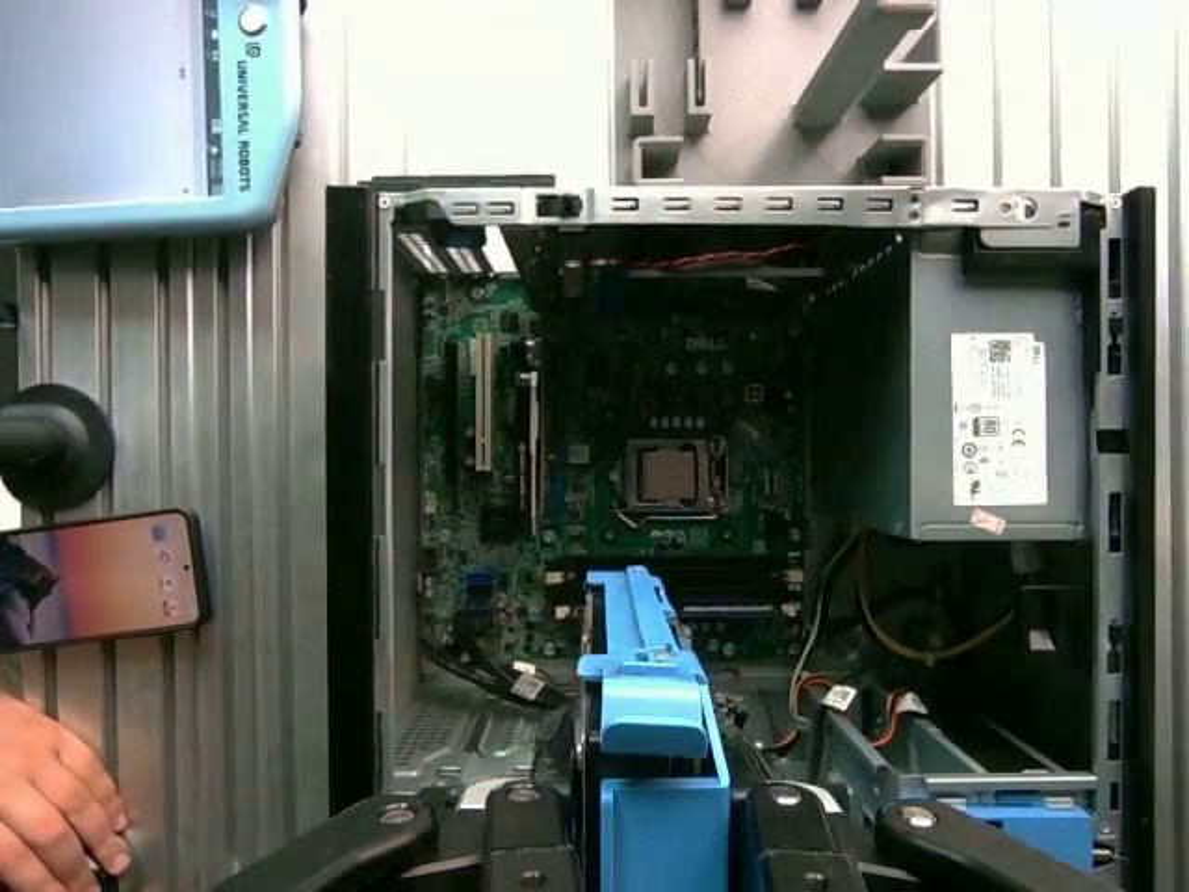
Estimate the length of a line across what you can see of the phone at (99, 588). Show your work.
Physical span ≈ 7.6 cm
Endpoints: (91, 522), (106, 638)
Span in the image = √((106 − 91)² + (638 − 522)²) = 117 px
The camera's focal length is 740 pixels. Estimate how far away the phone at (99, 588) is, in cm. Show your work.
Distance from the camera = focal length × physical span ÷ span in the image = 740 × 7.6 ÷ 117 = 48.1 cm
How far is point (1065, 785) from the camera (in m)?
0.322
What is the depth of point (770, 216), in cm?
31.3
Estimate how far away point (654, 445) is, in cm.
46.4
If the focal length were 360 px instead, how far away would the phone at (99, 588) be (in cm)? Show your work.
Distance from the camera = focal length × physical span ÷ span in the image = 360 × 7.6 ÷ 117 = 23.4 cm
